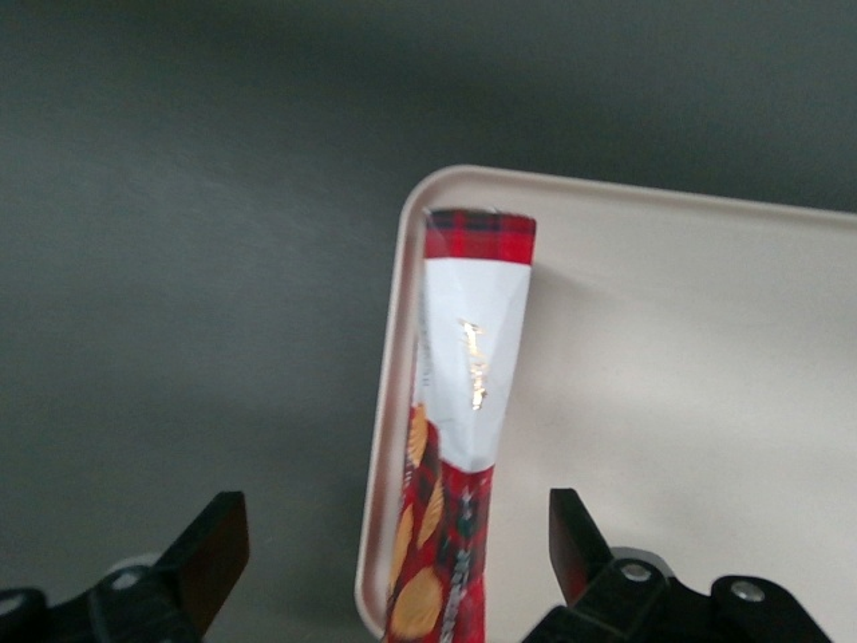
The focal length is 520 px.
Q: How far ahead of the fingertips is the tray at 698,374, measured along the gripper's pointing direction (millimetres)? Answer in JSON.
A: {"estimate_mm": 124}
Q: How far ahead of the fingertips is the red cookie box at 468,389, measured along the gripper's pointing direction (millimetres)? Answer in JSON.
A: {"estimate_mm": 20}
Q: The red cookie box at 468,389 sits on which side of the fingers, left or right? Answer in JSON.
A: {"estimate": "right"}
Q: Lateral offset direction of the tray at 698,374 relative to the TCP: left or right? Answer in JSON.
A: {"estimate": "right"}
